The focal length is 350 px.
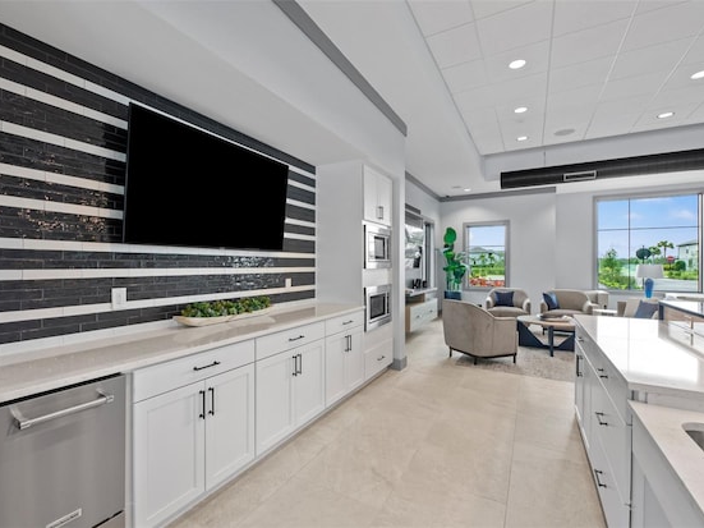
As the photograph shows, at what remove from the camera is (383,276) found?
421 cm

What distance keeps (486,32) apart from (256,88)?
6.49 feet

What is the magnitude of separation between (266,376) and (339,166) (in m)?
2.34

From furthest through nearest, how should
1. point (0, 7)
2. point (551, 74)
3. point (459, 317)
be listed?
point (459, 317) → point (551, 74) → point (0, 7)

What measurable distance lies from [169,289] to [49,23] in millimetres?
1476

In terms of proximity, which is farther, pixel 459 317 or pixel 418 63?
pixel 459 317

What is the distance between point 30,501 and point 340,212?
121 inches

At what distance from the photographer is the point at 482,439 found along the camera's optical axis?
2.74 m

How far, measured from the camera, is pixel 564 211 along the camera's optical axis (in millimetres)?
7944

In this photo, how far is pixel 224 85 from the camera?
2.12 m

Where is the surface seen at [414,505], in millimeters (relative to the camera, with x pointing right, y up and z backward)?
(348, -1352, -1993)

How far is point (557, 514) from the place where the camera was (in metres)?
1.93

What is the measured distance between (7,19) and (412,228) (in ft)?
19.1

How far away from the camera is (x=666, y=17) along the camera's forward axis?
2744 millimetres

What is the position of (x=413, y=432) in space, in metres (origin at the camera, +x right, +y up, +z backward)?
(0.48, -1.33, -2.81)

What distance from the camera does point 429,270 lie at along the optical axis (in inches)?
328

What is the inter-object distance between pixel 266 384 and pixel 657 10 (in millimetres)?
3868

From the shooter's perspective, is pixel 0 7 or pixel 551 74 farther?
pixel 551 74

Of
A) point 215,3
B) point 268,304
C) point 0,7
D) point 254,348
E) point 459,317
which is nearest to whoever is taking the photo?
point 0,7

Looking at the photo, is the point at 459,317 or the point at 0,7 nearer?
the point at 0,7

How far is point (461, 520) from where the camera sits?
1.88 meters

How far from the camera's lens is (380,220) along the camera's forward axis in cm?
407

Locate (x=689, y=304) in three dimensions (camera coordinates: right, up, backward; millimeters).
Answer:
(2133, -259, -2311)
